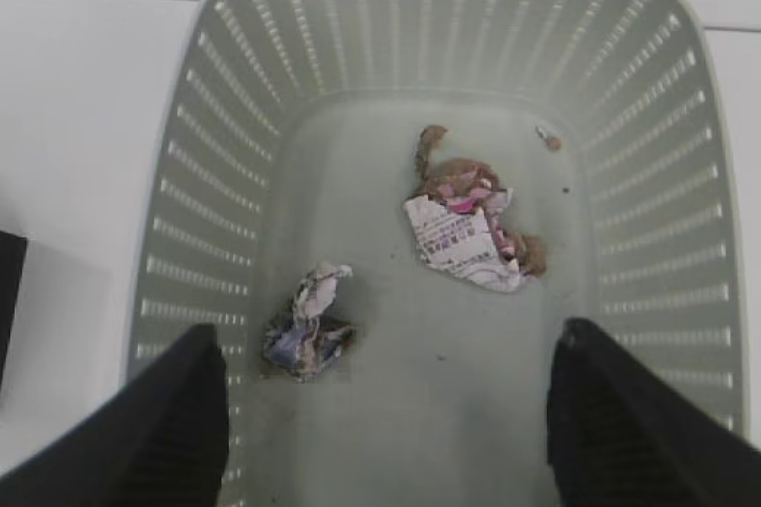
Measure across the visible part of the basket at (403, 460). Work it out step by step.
Real size ≈ 16.0 cm
Edge pixels: (141, 246), (735, 240)
Size in the image = √((735 - 141)² + (246 - 240)²) = 594 px
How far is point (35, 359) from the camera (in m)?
0.275
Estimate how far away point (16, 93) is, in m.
0.300
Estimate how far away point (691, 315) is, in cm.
21.2
